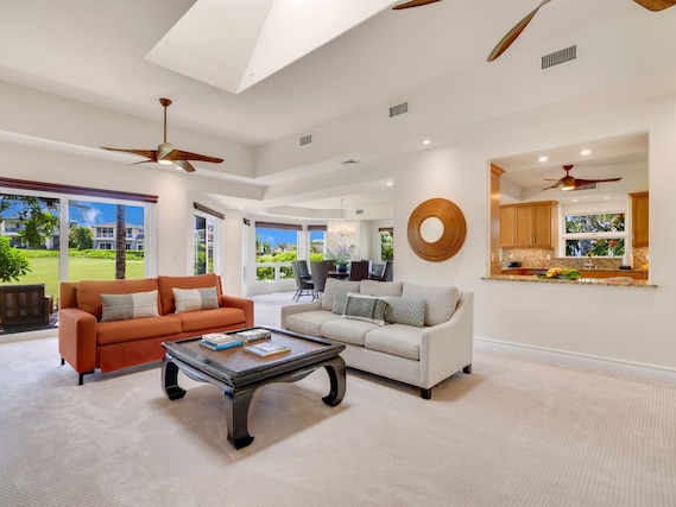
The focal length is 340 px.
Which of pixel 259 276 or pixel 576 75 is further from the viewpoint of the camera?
pixel 259 276

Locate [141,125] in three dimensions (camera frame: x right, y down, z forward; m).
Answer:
(-2.93, -1.92, 5.00)

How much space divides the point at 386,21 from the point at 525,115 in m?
1.80

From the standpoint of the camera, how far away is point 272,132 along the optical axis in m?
5.55

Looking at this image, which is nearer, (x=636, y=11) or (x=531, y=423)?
(x=531, y=423)

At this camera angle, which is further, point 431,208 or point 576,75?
point 431,208

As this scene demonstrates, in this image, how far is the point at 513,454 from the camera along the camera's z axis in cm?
207

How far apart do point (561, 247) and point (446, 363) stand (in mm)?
5903

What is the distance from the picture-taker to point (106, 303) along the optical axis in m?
3.51

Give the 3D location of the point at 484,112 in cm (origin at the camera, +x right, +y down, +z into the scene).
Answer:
(156, -152, 368)

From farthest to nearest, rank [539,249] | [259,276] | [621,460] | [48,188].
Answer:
[259,276] → [539,249] → [48,188] → [621,460]

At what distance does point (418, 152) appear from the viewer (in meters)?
4.90

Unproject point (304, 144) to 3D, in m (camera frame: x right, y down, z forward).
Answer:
(-0.54, -1.77, 5.48)

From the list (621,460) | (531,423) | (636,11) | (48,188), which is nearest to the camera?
(621,460)

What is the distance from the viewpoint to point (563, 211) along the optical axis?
7.36 m

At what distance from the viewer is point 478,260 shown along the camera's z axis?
14.4 feet

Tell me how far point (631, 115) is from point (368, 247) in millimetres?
8453

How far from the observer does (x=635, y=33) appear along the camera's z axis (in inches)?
114

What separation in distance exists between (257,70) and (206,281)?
2.69 metres

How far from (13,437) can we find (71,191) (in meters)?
3.79

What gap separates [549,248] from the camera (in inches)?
287

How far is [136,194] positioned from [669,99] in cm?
674

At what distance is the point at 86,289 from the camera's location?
3.60 metres
